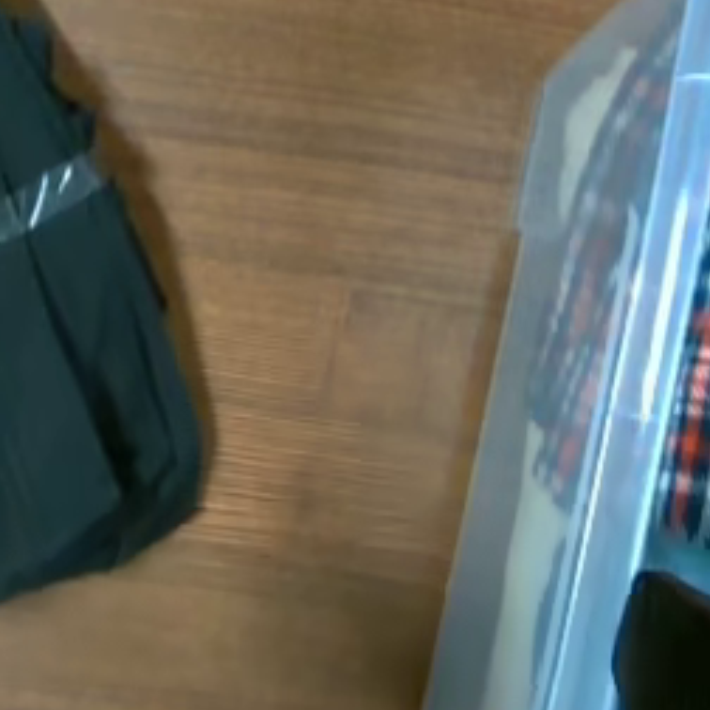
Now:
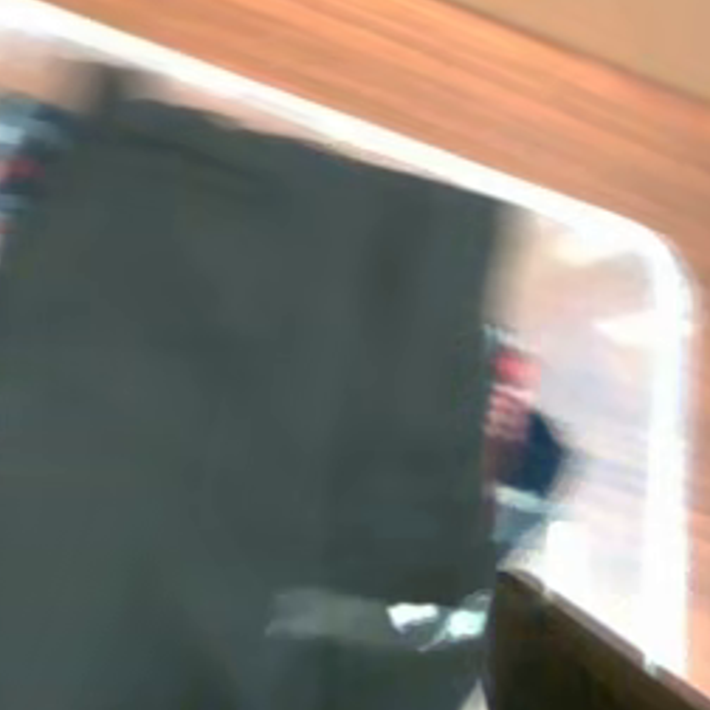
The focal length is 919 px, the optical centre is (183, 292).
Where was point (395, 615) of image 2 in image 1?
out of view
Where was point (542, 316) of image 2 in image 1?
out of view
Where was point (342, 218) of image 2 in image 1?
out of view
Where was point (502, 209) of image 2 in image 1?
out of view
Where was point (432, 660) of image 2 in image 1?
out of view
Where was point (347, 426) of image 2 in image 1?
out of view
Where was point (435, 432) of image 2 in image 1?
out of view
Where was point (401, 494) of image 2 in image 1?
out of view
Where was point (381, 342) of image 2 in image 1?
out of view
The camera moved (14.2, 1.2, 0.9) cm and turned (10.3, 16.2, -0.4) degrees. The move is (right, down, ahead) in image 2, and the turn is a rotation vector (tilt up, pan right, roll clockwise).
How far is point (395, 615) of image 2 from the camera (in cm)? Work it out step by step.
Match in image 1: out of view, so can't triangulate
Estimated depth ≈ 26.6 cm
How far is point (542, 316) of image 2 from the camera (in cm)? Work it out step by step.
Match in image 1: out of view, so can't triangulate
Estimated depth ≈ 35.6 cm
